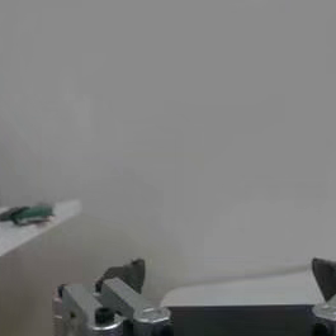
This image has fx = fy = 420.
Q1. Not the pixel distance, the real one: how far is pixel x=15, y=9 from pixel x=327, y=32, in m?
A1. 0.561 metres

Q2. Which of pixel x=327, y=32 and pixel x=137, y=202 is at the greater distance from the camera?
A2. pixel x=137, y=202

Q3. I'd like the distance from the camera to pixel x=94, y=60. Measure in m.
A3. 0.766 metres

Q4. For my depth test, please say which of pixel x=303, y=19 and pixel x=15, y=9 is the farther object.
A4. pixel x=15, y=9

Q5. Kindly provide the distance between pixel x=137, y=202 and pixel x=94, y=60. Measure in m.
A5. 0.269 metres

